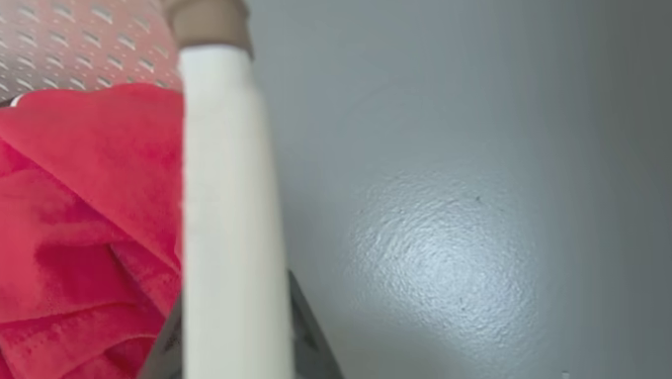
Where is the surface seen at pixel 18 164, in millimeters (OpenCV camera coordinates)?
(-103, -9, 143)

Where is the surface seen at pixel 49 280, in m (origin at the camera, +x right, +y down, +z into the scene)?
(-0.083, 0.026, 0.126)

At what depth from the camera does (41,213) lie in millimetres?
132

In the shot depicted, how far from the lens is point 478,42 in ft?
0.737

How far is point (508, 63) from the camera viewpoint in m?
0.224

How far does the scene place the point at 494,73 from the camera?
223 mm

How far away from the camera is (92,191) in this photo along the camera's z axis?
136 millimetres

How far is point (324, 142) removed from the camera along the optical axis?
0.221 metres

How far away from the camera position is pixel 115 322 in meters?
0.141

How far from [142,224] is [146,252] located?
0.042ft

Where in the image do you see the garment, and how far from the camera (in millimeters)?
[4,302], 123 millimeters

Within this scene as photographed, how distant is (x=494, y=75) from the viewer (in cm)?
22.3
